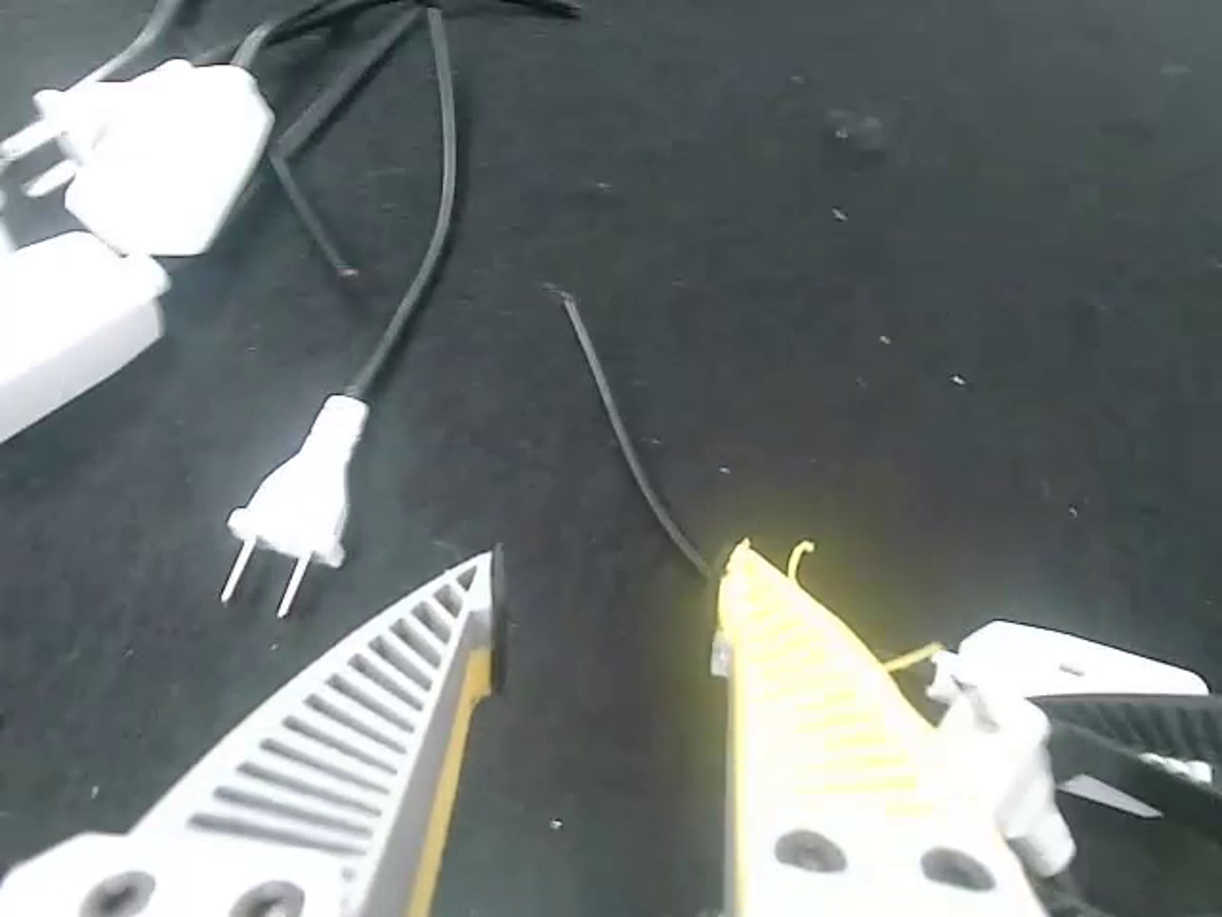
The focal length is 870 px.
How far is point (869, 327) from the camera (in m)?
0.25
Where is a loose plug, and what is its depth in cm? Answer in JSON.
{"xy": [289, 516], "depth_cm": 19.2}
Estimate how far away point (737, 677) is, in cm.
9.9
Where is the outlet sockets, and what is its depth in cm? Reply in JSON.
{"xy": [165, 127], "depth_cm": 21.7}
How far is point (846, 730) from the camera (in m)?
0.09
